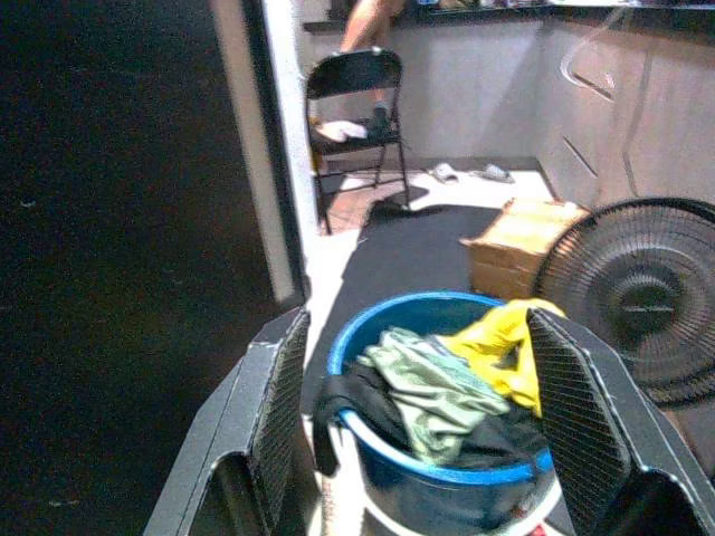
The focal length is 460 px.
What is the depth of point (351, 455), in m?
0.500
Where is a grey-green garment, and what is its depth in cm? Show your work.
Position in the image: (442, 401)
Edge pixels: (380, 339), (466, 434)
Size in pixels = √((466 - 380)² + (434 - 339)²) = 128 px
Physical size ≈ 16.5 cm
Depth = focal length · physical size / size in pixels = 460 · 16.5 / 128 = 59.3 cm
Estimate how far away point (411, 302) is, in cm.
68.5
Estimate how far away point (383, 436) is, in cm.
53.5
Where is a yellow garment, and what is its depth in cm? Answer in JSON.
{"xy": [489, 337], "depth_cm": 62.9}
